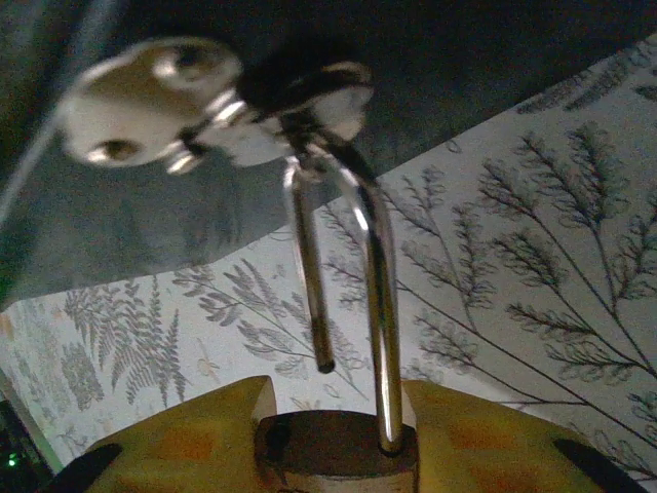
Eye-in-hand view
the brass padlock @ 330,448 → the spot at pixel 496,358 length: 4.7 cm
estimated 3D distance, the silver hasp @ 154,103 to the spot at pixel 338,404: 11.1 cm
the spot at pixel 496,358 range from camera: 9.9 cm
the silver hasp @ 154,103/the brass padlock @ 330,448 closer to camera: the silver hasp
